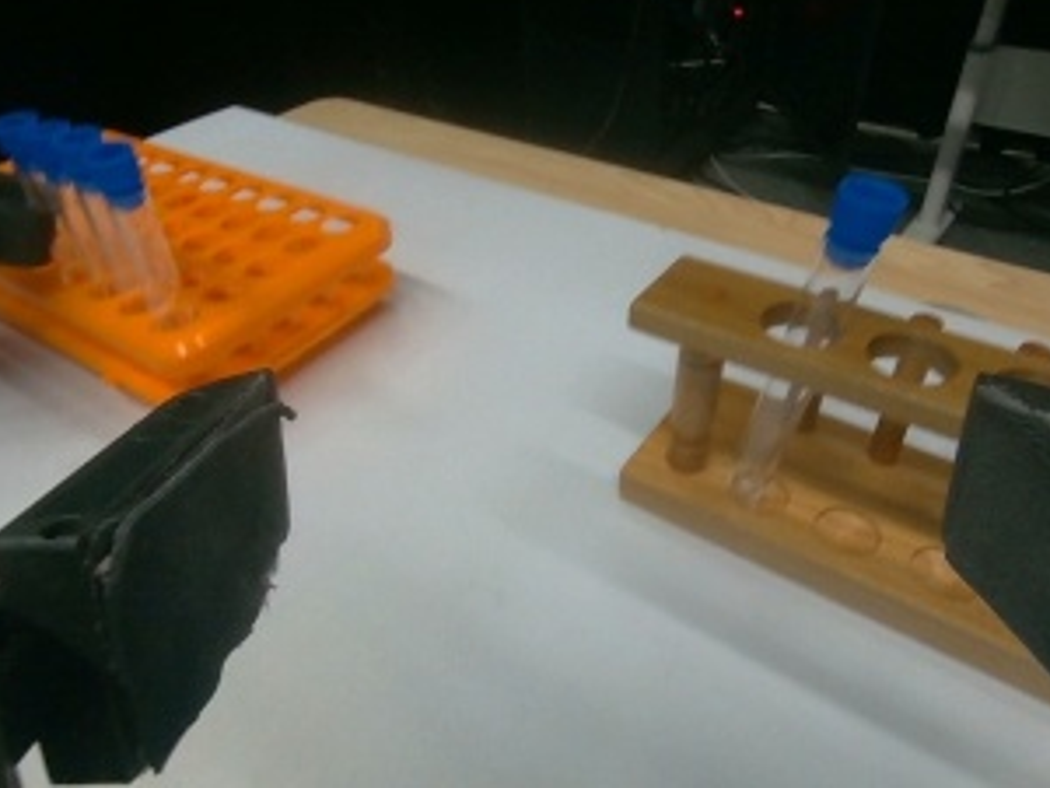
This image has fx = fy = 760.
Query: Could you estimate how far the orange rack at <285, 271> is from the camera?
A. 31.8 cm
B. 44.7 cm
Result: A.
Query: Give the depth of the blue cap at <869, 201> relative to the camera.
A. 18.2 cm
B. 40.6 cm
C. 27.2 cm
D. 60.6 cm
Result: A.
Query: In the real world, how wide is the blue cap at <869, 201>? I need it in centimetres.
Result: 1.4 cm
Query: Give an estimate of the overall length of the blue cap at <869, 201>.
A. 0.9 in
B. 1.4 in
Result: A.
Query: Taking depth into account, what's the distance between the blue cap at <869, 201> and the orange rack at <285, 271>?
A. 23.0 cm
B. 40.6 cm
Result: A.
